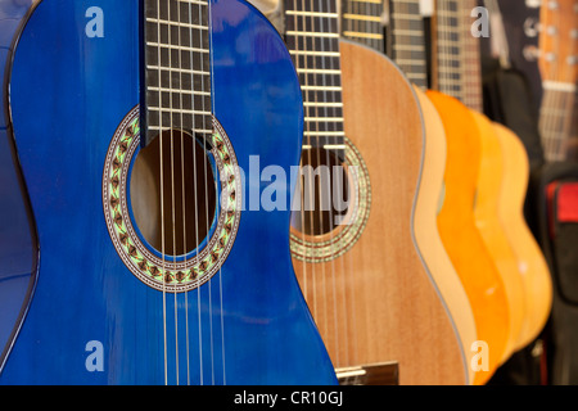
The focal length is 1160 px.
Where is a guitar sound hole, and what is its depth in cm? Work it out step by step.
Location: (175, 192)
Edge pixels: (171, 131), (175, 254)
Apparent size = √((175 − 171)² + (254 − 131)²) = 123 px
True size ≈ 9.1 cm
Depth = focal length × true size / apparent size = 1160 × 9.1 / 123 = 85.8 cm
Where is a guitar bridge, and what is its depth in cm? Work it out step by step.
Location: (370, 374)
Edge pixels: (337, 375), (398, 373)
Apparent size = √((398 − 337)² + (375 − 373)²) = 61 px
True size ≈ 5.1 cm
Depth = focal length × true size / apparent size = 1160 × 5.1 / 61 = 97.0 cm
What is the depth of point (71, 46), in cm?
80.0
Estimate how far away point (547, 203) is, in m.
1.222
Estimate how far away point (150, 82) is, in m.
0.830
